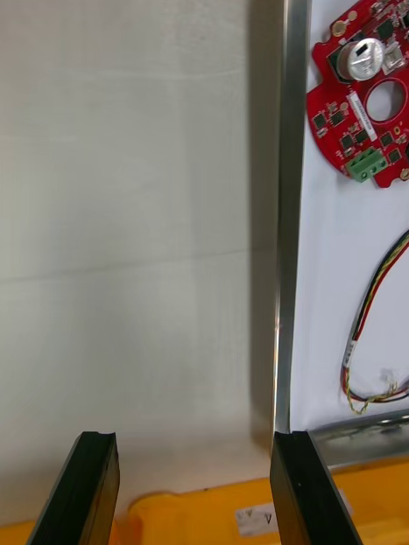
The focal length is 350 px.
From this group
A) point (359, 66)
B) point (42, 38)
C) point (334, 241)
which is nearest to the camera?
point (42, 38)

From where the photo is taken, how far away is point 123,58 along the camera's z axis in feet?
0.512

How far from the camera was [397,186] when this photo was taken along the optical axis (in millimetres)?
206

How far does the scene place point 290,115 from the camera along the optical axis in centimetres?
17.6

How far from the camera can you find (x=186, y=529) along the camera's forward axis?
268 millimetres

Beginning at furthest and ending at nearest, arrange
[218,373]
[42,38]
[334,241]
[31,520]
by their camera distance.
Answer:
[31,520] → [218,373] → [334,241] → [42,38]

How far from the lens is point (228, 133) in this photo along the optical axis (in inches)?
7.03

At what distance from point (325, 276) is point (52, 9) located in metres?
0.200

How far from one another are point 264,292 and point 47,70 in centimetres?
16.6

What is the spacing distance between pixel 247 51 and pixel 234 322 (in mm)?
153

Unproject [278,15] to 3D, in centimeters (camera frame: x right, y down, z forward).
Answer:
(3.5, -12.0, 16.0)

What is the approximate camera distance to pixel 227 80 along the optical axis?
168mm

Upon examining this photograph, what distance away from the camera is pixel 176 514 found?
0.280 metres

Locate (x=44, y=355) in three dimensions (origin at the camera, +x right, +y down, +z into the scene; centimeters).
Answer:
(-10.1, 5.2, 21.4)

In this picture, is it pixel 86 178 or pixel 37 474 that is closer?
pixel 86 178

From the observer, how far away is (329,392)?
0.272 metres

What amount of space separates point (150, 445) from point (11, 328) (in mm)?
138

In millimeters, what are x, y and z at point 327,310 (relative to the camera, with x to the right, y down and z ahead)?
(84, 26, 237)

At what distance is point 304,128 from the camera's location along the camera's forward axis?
0.592 ft

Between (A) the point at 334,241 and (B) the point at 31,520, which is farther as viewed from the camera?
(B) the point at 31,520

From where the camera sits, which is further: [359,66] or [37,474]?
[37,474]

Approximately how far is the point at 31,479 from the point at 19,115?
0.846ft

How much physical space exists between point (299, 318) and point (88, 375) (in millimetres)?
146
